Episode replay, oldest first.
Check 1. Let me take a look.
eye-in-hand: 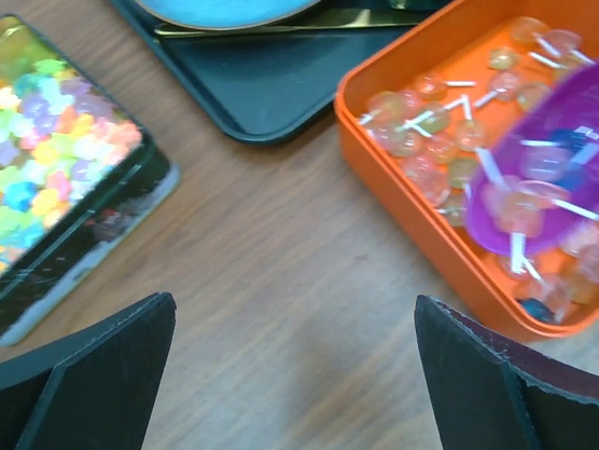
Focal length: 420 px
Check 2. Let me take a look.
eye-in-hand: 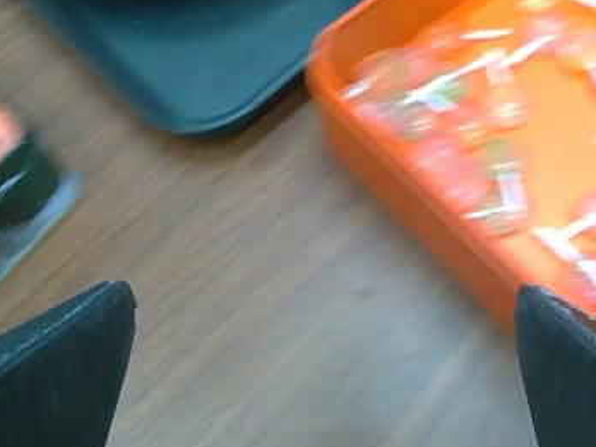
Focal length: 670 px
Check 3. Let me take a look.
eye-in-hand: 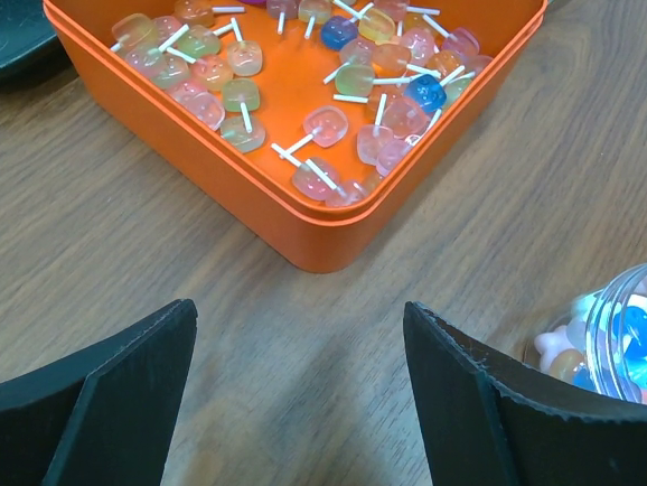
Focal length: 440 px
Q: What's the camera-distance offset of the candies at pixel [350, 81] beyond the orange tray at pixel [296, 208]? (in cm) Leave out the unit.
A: 9.4
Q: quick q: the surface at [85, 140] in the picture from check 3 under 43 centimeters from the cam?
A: Yes
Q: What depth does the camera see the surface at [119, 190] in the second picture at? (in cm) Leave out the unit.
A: 32.0
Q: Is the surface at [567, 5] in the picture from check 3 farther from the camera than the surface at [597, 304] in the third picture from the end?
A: Yes
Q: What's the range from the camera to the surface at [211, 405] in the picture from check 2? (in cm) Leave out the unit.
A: 27.9
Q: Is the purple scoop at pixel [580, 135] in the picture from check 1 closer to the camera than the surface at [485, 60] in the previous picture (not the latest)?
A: Yes
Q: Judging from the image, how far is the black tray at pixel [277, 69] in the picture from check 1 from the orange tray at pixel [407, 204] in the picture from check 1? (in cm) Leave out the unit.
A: 16.2
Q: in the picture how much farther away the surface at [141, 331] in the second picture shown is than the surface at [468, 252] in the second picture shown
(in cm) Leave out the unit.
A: 4.5
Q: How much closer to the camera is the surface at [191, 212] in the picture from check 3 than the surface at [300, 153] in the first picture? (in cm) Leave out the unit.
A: 8.4
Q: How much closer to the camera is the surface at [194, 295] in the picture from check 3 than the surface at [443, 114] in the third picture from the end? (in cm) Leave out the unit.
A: 8.7
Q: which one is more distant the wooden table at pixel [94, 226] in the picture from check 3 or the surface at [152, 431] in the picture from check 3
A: wooden table at pixel [94, 226] in the picture from check 3
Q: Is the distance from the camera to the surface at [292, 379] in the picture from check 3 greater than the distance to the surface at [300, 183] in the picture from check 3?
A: No
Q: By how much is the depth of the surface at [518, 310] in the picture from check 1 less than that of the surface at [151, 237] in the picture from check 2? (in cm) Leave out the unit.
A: 11.6
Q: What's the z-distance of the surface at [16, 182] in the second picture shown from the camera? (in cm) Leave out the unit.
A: 27.9
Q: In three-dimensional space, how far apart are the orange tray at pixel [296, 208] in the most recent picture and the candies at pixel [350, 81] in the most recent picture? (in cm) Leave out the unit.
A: 12.7
